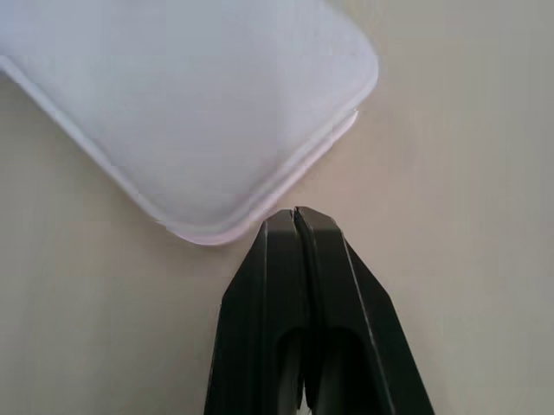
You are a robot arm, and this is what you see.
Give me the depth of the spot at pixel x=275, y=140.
The camera is 10.4 centimeters from the spot at pixel x=275, y=140.
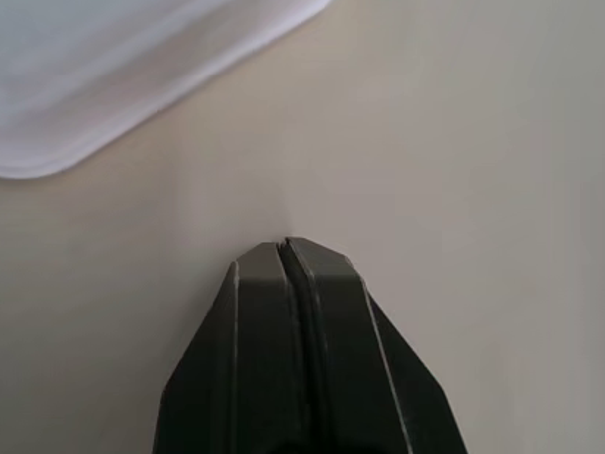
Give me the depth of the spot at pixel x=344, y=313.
The camera is 6.9 centimeters from the spot at pixel x=344, y=313.
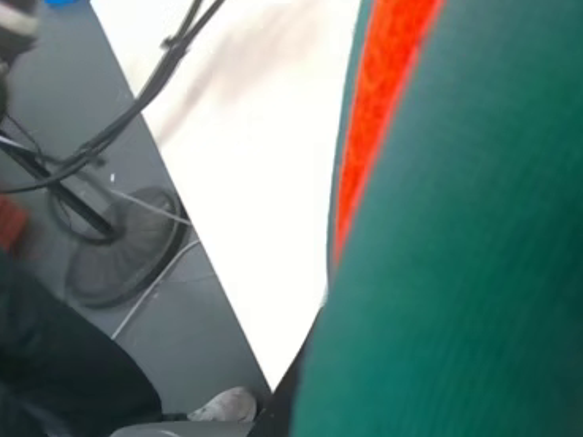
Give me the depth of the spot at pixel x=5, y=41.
The camera is 35.8 centimeters from the spot at pixel x=5, y=41.
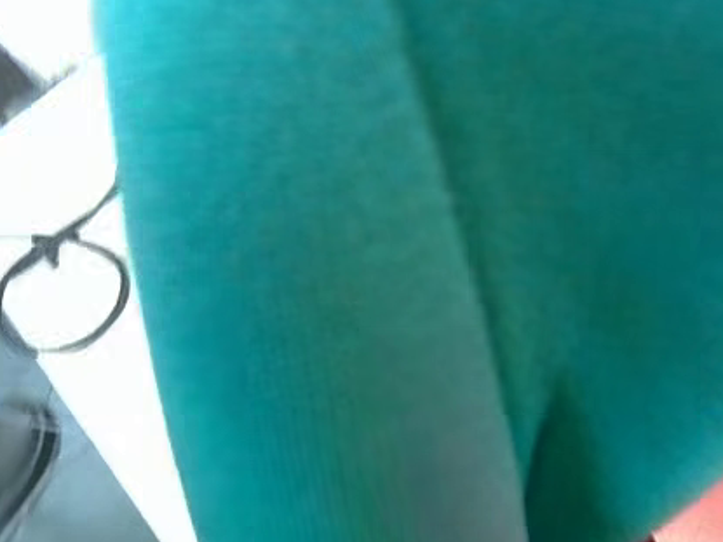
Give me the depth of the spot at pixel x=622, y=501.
The camera is 6.0 centimeters from the spot at pixel x=622, y=501.
